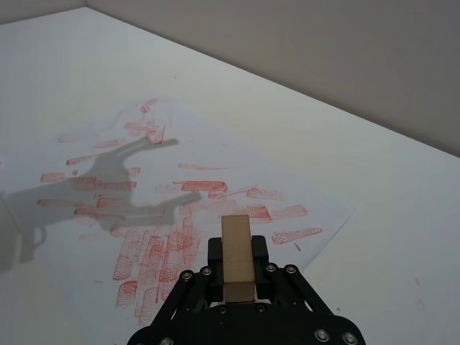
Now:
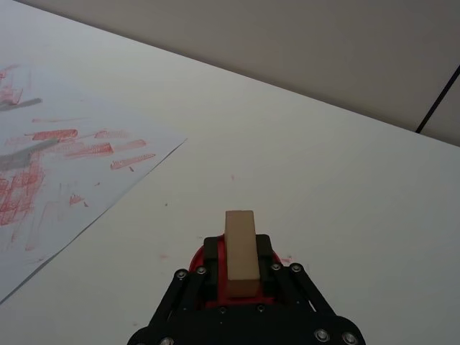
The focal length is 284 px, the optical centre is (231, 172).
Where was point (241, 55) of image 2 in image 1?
[406, 110]
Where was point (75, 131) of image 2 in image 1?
[224, 185]
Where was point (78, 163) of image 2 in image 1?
hidden
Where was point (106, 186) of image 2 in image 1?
hidden
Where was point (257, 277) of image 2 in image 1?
moved
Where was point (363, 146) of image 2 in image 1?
out of view
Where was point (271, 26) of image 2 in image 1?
out of view
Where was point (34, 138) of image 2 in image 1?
[183, 188]
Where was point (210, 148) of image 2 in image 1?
[387, 230]
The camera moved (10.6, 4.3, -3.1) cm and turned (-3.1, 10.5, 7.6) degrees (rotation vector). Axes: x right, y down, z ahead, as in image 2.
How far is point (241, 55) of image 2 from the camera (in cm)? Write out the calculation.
Same point in image 1: (406, 110)
Lens distortion: small
Without the rotation = (406, 110) rotated by (3.1, -10.5, -7.6) degrees = (333, 82)
Disparity in x = 333 - 241 = 92 px
Pixels from centre = 333 - 231 = 102 px
Depth = (focal length * move right - pixels from centre * move ahead) / disparity = (284 * 10.6 - 102 * (-3.1)) / 92 = (3010.4 - (-316.2)) / 92 = 3326.6 / 92 = 36.2 cm
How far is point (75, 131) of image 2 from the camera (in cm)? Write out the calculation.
Same point in image 1: (224, 185)
Lens distortion: small
Without the rotation = (224, 185) rotated by (3.1, -10.5, -7.6) degrees = (172, 174)
Disparity in x = 172 - 75 = 97 px
Pixels from centre = 172 - 231 = -59 px
Depth = (focal length * move right - pixels from centre * move ahead) / disparity = (284 * 10.6 - (-59) * (-3.1)) / 97 = (3010.4 - 182.9) / 97 = 2827.5 / 97 = 29.1 cm
